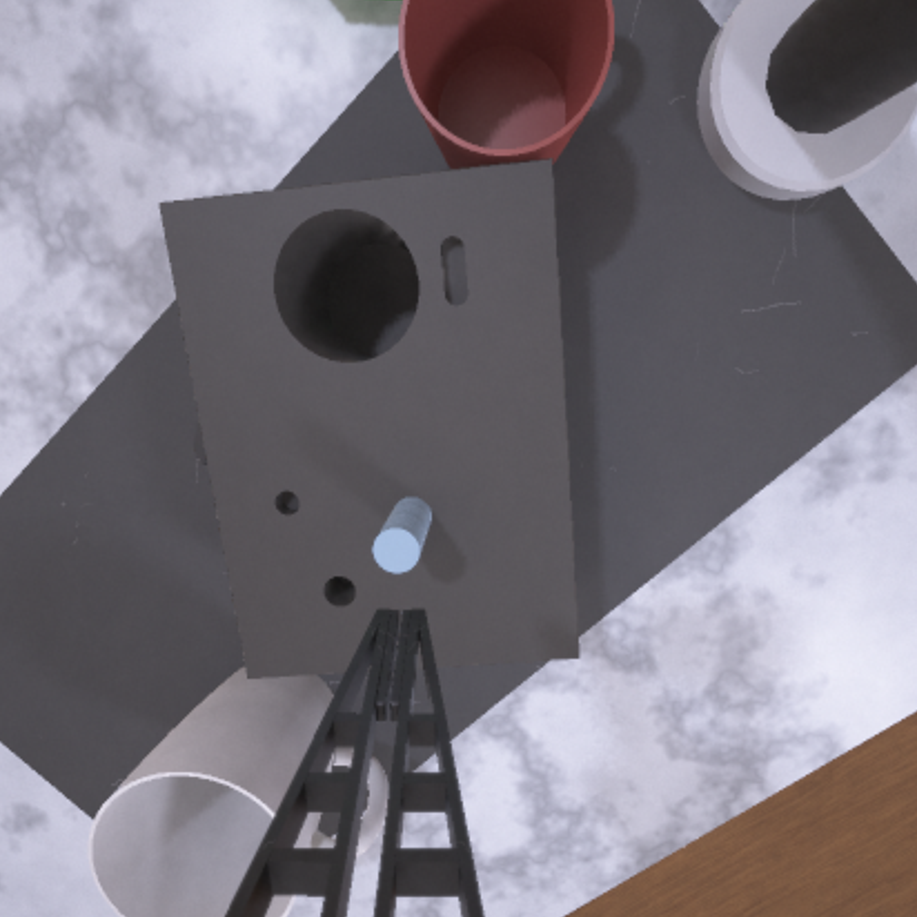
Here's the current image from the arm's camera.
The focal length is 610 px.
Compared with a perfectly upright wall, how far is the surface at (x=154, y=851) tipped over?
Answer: 3 degrees
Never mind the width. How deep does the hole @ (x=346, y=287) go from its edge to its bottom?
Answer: 7.8 centimeters
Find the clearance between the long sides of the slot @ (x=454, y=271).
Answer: 0.9 centimeters
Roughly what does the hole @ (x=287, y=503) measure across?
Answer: 1.0 centimeters
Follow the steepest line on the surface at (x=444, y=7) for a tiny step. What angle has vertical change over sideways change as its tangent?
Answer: 86 degrees
